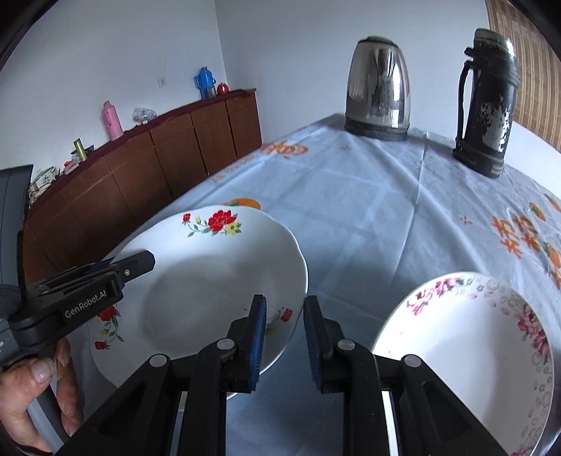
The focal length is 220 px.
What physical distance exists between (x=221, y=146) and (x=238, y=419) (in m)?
2.176

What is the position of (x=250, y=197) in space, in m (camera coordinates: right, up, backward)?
(-0.037, 0.039, -0.279)

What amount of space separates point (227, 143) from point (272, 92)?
69.3 centimetres

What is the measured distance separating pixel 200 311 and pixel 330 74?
1949 millimetres

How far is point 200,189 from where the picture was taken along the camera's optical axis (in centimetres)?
31.1

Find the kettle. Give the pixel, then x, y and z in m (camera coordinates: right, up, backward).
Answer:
[377, 100], at (0.206, 0.278, -0.388)

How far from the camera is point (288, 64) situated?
163.3cm

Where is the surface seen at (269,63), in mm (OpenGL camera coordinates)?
(-107, 1604, -1721)

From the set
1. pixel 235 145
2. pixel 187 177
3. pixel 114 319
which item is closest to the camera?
pixel 114 319

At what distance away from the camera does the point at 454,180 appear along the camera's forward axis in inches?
11.26

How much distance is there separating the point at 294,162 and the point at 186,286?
25.6 centimetres

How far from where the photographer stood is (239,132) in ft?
6.936

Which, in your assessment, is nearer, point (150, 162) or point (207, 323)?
point (207, 323)

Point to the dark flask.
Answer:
(486, 100)

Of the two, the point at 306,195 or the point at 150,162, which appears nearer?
the point at 306,195

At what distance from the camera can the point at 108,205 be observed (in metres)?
1.296

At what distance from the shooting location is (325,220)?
23.1cm

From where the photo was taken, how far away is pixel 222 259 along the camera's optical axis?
0.187m

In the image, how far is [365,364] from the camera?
0.060 m
